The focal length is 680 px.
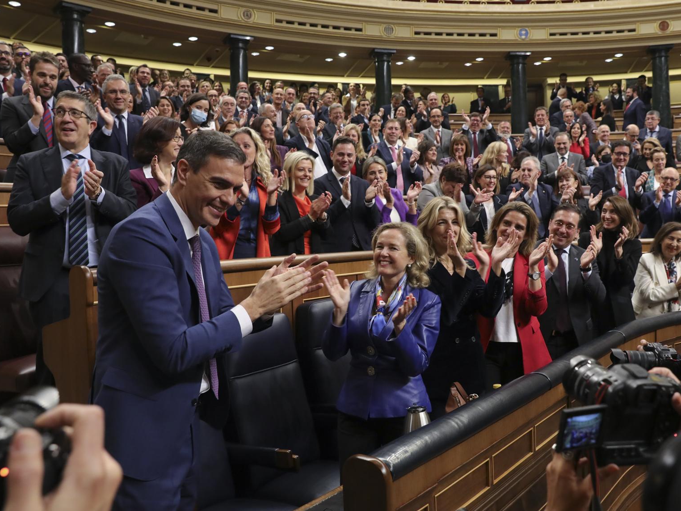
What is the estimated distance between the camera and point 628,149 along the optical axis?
442 centimetres

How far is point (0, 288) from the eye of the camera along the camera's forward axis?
220cm

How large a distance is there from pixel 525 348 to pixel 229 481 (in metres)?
1.01

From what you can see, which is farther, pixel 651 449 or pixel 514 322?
pixel 514 322

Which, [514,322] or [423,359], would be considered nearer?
[423,359]

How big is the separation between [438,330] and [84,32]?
25.4 ft

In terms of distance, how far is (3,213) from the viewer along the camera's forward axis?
2.34 m

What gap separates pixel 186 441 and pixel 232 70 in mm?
8477

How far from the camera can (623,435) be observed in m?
0.73

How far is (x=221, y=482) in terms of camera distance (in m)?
1.63

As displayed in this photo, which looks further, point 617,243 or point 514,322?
point 617,243

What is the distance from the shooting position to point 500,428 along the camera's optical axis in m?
1.44

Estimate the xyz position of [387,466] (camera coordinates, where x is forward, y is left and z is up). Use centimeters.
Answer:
(106, -7, -33)

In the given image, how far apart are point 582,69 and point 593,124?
18.0 feet

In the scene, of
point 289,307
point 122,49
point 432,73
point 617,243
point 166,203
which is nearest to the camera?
point 166,203

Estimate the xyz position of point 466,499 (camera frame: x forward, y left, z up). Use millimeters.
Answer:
(1333, -249, -479)

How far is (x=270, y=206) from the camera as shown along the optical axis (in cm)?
260

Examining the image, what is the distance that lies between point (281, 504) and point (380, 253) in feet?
2.16

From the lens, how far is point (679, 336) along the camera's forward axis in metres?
2.76

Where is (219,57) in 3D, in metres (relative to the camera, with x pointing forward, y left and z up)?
(10.55, 1.85, 3.04)

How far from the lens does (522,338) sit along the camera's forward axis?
84.1 inches

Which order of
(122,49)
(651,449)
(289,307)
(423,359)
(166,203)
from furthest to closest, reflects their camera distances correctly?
(122,49), (289,307), (423,359), (166,203), (651,449)

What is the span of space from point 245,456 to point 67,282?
2.21ft
